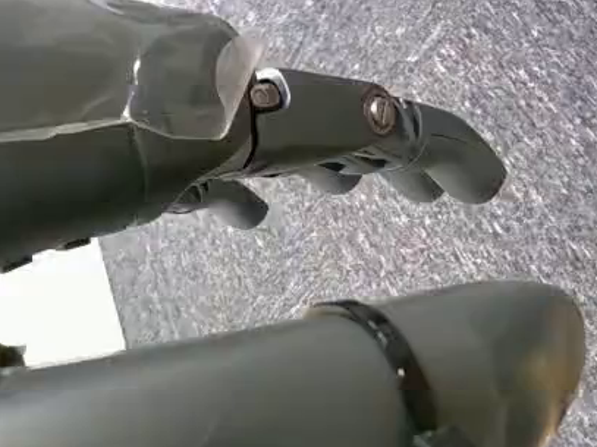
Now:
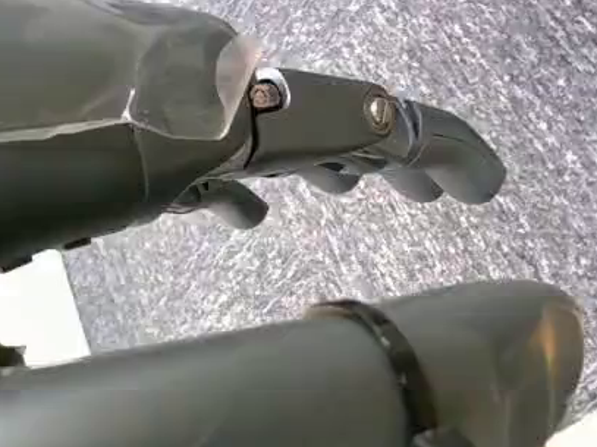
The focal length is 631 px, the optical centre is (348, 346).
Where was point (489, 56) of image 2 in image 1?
[557, 99]
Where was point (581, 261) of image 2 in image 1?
out of view
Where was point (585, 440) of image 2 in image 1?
out of view
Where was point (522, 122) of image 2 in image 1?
out of view
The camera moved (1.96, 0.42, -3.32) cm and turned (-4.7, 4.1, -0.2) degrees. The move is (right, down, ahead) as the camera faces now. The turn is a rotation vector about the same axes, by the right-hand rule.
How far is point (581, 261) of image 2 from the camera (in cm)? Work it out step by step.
Match in image 1: out of view, so can't triangulate
Estimated depth ~ 57.4 cm
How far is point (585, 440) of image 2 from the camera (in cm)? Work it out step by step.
Match in image 1: out of view, so can't triangulate
Estimated depth ~ 57.4 cm
